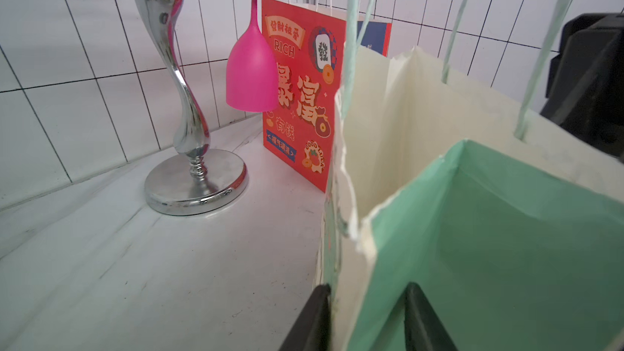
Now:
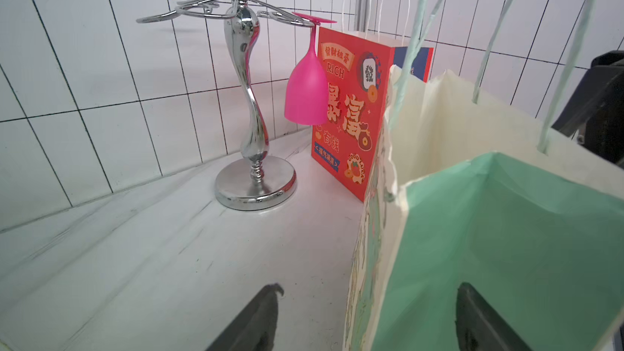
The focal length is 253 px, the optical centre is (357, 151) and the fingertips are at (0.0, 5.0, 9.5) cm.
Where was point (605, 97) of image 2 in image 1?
[599, 66]
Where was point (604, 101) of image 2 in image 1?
[597, 71]
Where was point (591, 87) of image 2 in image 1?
[584, 55]
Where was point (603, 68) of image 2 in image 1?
[592, 33]
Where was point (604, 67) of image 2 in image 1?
[590, 31]
